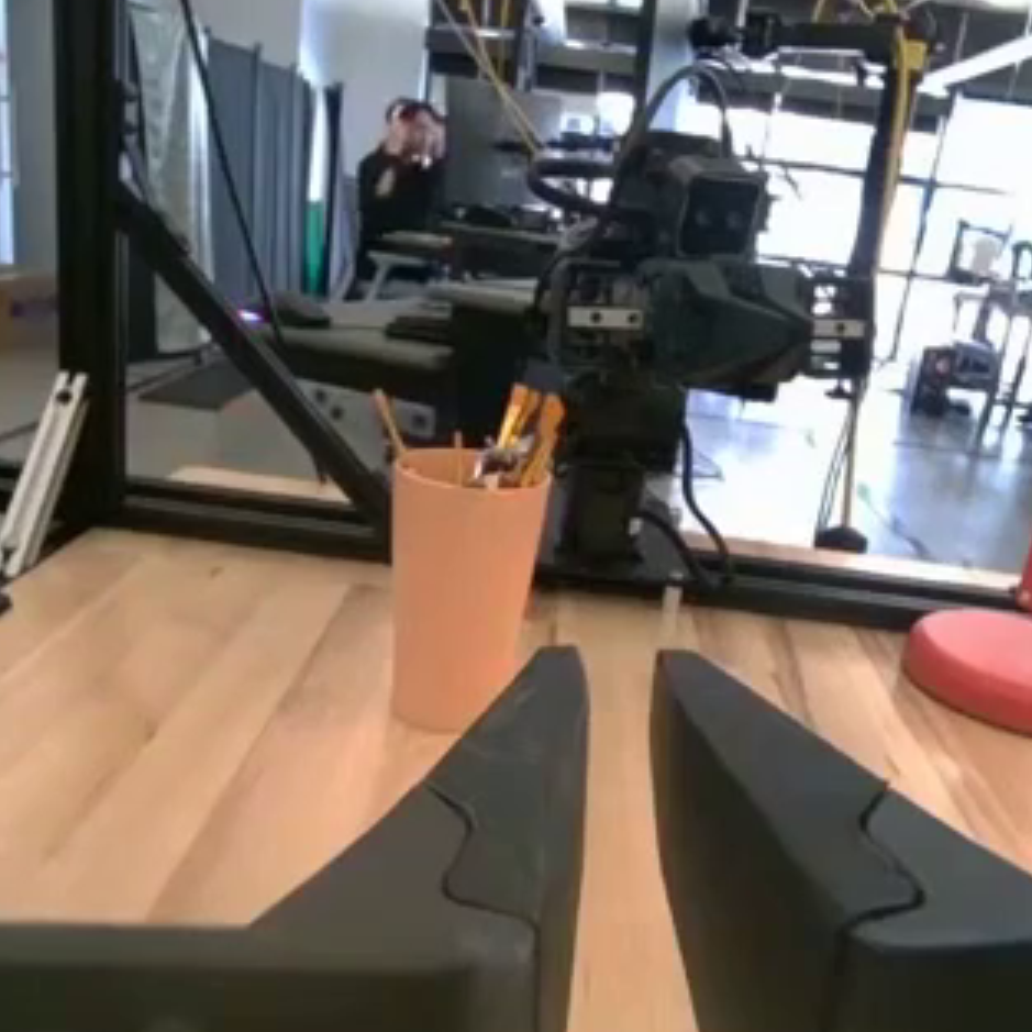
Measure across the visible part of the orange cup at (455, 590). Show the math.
True size ≈ 6.4 cm
Edge pixels: (397, 590), (529, 590)
Size in the image = 529 - 397 = 132 px
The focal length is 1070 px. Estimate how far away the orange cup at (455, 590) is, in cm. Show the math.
Depth = focal length × true size / size in the image = 1070 × 6.4 / 132 = 51.9 cm
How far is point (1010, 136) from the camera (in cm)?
493.2
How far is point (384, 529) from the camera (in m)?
0.75
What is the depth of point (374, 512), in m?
0.75
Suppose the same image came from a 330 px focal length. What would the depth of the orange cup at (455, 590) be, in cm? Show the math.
Depth = focal length × true size / size in the image = 330 × 6.4 / 132 = 16.0 cm
